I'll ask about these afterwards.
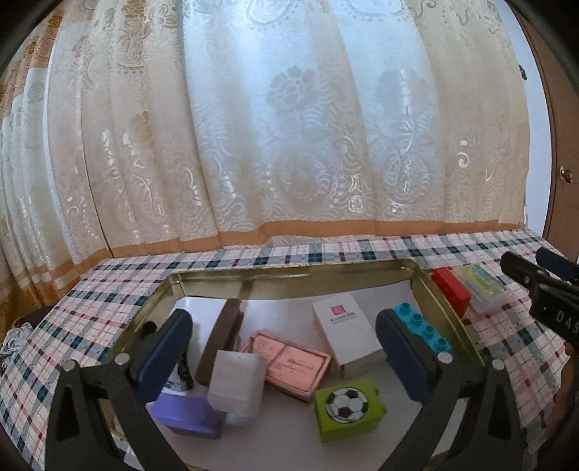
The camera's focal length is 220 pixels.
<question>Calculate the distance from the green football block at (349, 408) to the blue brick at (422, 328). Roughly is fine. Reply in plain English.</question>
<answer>Around 84 mm, point to point.</answer>
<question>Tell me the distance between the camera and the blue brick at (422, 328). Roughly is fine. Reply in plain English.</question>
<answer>The blue brick at (422, 328) sits about 139 mm away.</answer>
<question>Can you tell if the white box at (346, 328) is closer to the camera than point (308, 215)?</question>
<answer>yes</answer>
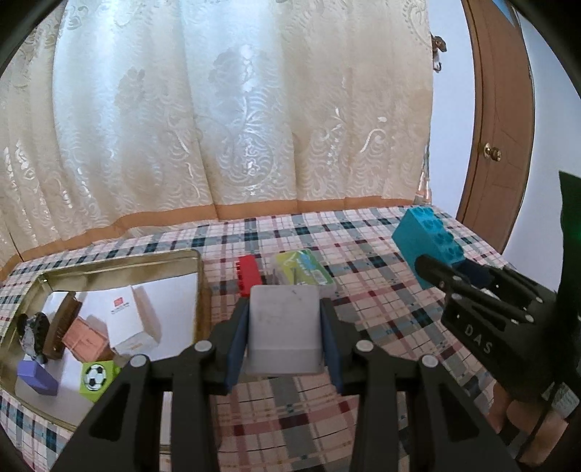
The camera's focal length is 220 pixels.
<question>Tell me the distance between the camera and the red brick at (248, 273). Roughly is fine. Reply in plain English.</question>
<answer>Approximately 230 mm.</answer>
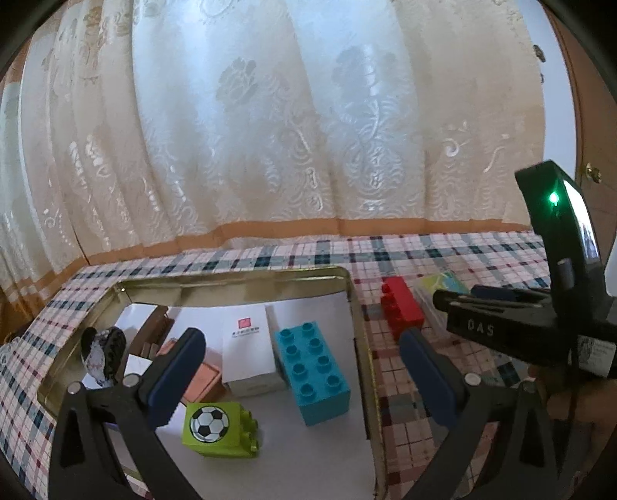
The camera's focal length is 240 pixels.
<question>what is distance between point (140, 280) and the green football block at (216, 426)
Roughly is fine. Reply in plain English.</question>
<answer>211 mm or so.</answer>
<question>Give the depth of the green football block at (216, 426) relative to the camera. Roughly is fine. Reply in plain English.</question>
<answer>Looks like 108 mm.</answer>
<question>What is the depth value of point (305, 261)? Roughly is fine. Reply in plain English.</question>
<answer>Roughly 329 mm.</answer>
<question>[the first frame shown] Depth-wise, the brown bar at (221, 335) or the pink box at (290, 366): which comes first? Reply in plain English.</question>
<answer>That's the pink box.</answer>
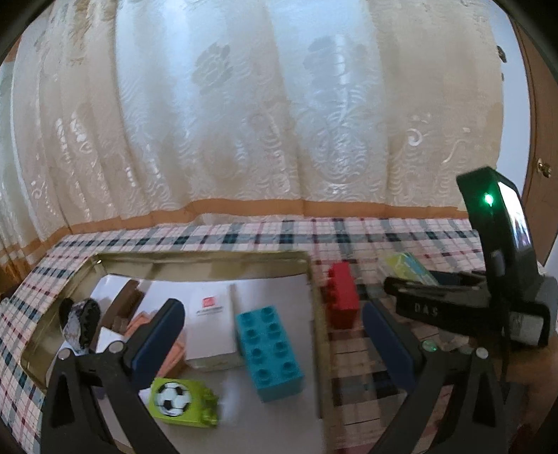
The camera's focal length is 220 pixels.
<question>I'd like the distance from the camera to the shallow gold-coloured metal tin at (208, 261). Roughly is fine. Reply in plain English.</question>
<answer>Depth: 219 mm.</answer>
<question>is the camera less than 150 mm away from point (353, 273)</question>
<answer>no</answer>
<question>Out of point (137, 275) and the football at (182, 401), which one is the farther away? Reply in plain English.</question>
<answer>Point (137, 275) lies farther out.</answer>
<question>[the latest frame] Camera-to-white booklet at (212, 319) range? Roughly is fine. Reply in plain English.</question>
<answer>Roughly 161 mm.</answer>
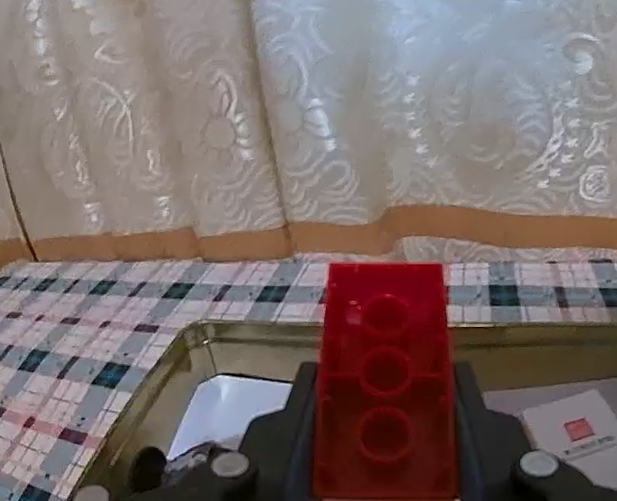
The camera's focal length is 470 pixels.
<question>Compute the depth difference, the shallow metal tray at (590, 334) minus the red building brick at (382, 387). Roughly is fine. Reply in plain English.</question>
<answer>The gap is 90 mm.</answer>
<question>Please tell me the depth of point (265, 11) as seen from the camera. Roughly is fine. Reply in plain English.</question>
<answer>Around 288 mm.</answer>
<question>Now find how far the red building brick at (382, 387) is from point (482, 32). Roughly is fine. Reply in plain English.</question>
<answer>I get 278 mm.</answer>
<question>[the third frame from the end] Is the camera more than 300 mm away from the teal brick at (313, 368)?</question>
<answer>no</answer>
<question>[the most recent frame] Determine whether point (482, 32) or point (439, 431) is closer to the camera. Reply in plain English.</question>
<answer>Point (439, 431) is closest.</answer>
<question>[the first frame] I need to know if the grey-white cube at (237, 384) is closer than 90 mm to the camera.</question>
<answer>no</answer>
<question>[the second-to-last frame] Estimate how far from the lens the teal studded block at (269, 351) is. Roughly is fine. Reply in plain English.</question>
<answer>The camera is 124 mm from the teal studded block at (269, 351).</answer>
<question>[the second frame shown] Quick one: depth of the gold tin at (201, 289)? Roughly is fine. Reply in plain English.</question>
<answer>Estimated at 186 mm.</answer>
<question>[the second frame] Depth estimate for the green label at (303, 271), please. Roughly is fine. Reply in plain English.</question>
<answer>It's 238 mm away.</answer>
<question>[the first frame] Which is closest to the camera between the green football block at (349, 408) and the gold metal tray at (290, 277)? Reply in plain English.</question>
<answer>The green football block, by the look of it.</answer>
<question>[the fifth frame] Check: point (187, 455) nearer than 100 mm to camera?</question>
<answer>no</answer>
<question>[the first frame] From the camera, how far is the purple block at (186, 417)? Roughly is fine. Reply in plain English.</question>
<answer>Its depth is about 94 mm.</answer>
